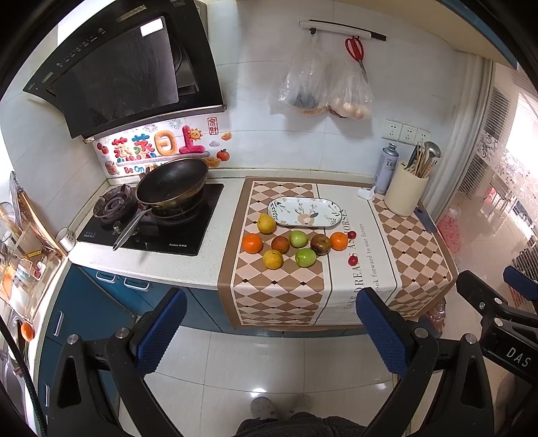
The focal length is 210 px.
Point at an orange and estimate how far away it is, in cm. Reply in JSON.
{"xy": [251, 243], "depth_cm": 63.3}
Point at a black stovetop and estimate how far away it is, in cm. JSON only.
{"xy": [184, 238], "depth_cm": 68.9}
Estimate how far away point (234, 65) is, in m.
0.585
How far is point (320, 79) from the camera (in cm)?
54.3
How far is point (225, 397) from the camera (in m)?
0.879
